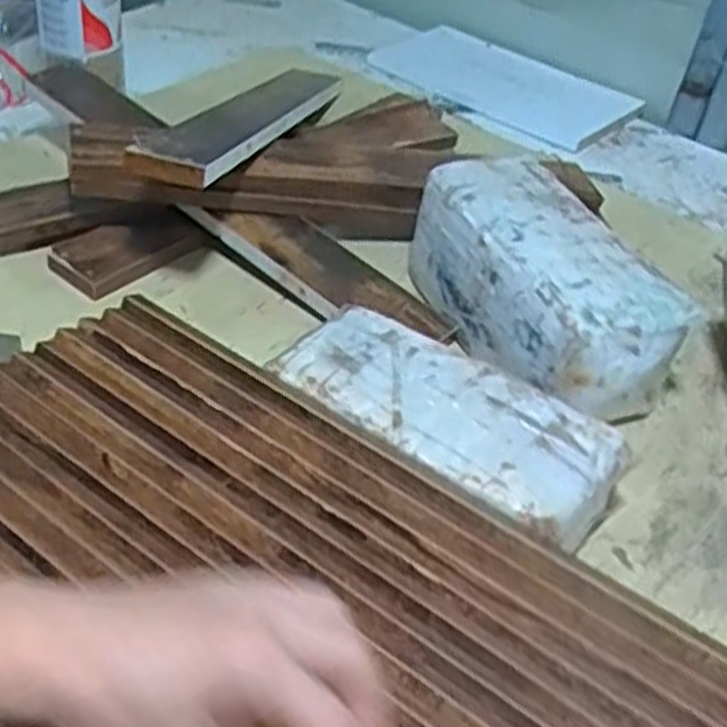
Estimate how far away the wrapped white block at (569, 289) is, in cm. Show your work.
Edges: (425, 184), (657, 395)
Physical size ~ 23.1 cm
Size in the image = sqrt((657 - 425)**2 + (395 - 184)**2) = 314 px
Focal length ~ 950 px
Distance from the camera = focal length * physical size / size in the image = 950 * 23.1 / 314 = 69.9 cm
